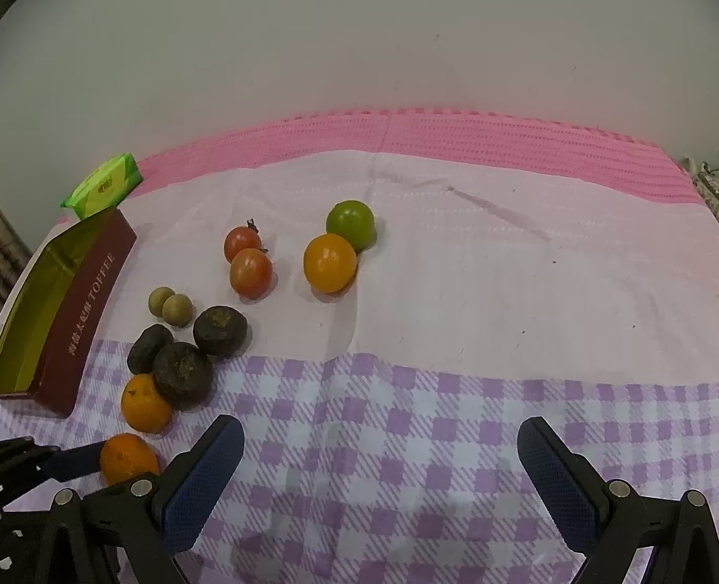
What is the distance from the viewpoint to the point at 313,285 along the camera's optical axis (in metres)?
0.21

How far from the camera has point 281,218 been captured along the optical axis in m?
0.29

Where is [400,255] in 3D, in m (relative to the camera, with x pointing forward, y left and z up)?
(0.234, -0.030, 0.027)

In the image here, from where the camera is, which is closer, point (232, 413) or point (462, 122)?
point (232, 413)

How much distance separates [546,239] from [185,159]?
513 millimetres

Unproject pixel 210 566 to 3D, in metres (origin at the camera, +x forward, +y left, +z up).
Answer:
(0.117, 0.087, -0.147)

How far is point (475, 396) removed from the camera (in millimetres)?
164

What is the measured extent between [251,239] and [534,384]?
0.724 ft

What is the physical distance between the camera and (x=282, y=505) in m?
0.14

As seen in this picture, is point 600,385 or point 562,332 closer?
point 600,385

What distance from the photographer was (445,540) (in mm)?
120

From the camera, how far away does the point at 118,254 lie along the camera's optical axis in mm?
289

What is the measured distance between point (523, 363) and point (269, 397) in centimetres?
15.2

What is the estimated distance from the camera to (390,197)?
0.28 m

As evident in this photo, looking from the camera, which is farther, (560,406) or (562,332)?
(562,332)

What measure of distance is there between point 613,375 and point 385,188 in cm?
23.9

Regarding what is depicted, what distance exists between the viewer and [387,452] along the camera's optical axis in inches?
5.76

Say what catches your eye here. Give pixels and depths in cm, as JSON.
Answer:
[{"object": "white wall", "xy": [378, 46], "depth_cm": 35.2}]
